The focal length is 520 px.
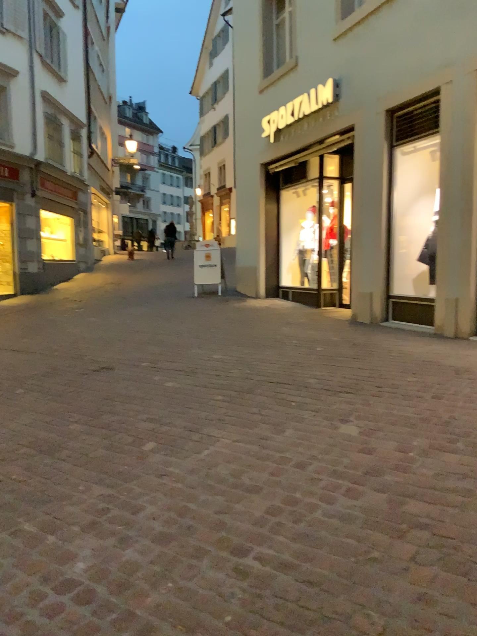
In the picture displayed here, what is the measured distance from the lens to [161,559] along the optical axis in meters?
2.11

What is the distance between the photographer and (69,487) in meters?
2.82

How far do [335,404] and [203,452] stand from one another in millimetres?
1039

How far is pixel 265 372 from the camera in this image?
452cm

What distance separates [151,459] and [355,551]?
1.41 m

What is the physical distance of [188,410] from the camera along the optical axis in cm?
383

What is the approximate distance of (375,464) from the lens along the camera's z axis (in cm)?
271

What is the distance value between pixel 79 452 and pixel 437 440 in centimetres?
213

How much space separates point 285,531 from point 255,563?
24cm

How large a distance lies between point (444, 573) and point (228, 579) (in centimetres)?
78

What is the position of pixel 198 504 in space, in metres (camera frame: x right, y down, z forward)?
(-0.18, 0.92, 2.50)

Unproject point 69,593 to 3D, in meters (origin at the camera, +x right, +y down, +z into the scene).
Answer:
(-0.63, 1.05, 1.96)

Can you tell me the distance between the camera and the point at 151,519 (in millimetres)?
2412

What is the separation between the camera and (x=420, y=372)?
163 inches

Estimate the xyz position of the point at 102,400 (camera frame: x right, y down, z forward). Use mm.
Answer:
(-1103, 724, 4270)

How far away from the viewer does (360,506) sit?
234 centimetres

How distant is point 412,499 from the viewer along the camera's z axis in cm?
236
